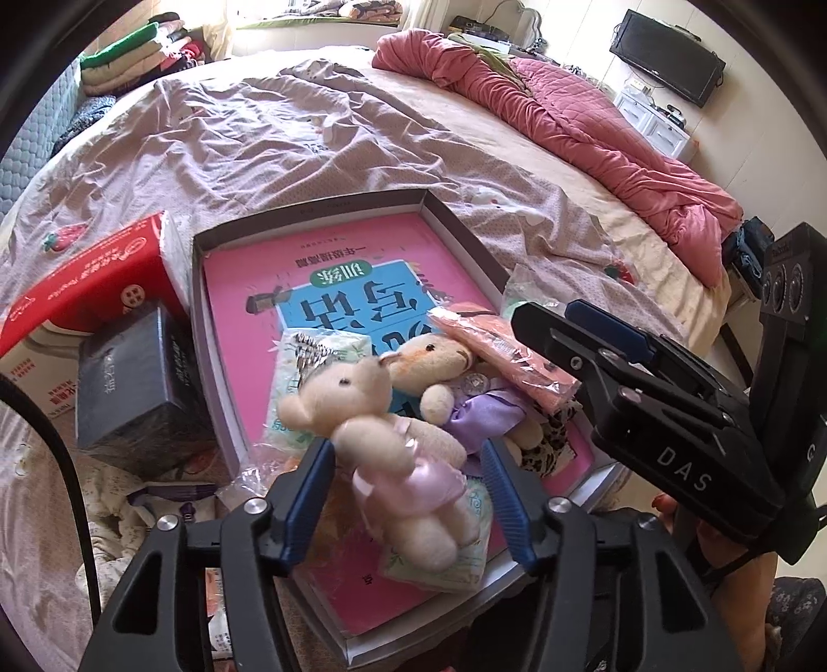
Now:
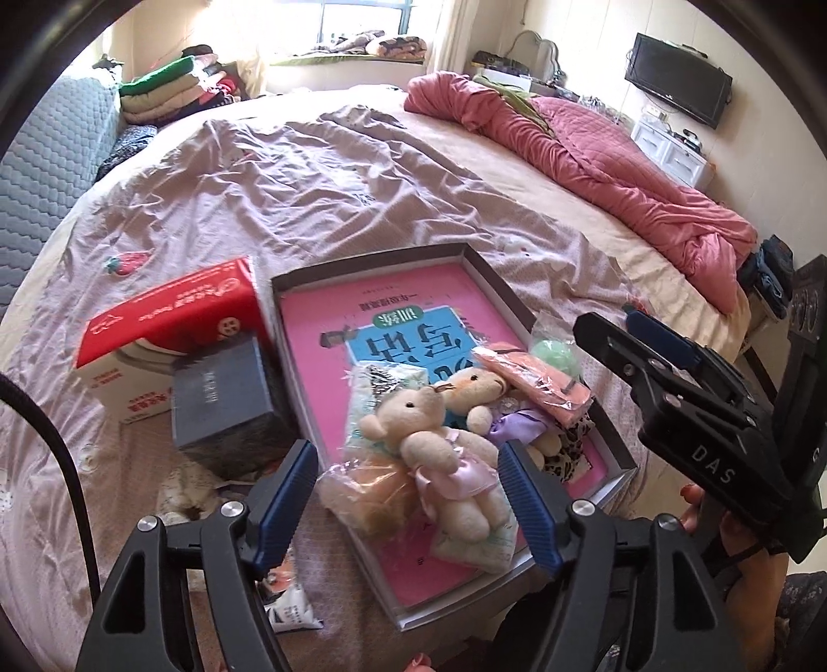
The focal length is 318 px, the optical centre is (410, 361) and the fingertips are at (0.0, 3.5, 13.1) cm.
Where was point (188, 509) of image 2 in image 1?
[105, 518]
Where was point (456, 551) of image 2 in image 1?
[411, 575]
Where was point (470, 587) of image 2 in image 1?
[431, 610]
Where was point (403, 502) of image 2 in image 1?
[336, 517]
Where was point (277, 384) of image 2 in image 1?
[186, 364]
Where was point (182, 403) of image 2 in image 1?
[83, 394]
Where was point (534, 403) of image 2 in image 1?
[509, 382]
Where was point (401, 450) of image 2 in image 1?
[332, 443]
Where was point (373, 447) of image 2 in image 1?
[297, 443]
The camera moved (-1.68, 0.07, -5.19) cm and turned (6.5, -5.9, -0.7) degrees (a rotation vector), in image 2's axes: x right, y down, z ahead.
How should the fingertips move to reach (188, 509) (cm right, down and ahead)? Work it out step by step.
In image 1: (105, 518)
Lens distortion: too large to triangulate
Depth by eye ≈ 16.3 cm
Right of the camera ≈ -15.5 cm
Down from the camera ≈ 10.3 cm
From the fingertips = (right, down, depth) - fingertips = (-15.5, 10.3, 16.3) - (0.0, 3.5, 13.1) = (-15.5, 6.8, 3.2) cm
If I closed now, would that point be between the fingertips? no
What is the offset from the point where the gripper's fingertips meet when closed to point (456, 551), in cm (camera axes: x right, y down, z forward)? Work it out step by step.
In image 1: (411, 575)
Lens distortion: noticeable, but triangulation still works here
With the camera's turn undone = (411, 575) rotated by (-6.5, 5.9, 0.7) degrees = (442, 634)
Parallax in y = 634 - 551 = 83 px
Pixels from centre = 634 - 361 = 273 px
Depth = (focal length · move down - pixels from centre · move ahead) / parallax = (318 · 0.07 - 273 · (-5.19)) / 83 = (22.26 - (-1416.87)) / 83 = 1439.13 / 83 = 17.3 cm
Right of the camera ≈ 2.9 cm
Down from the camera ≈ 12.0 cm
From the fingertips = (right, down, depth) - fingertips = (2.9, 12.0, 17.3) - (0.0, 3.5, 13.1) = (2.9, 8.5, 4.2) cm
If I closed now, would that point be between the fingertips? no
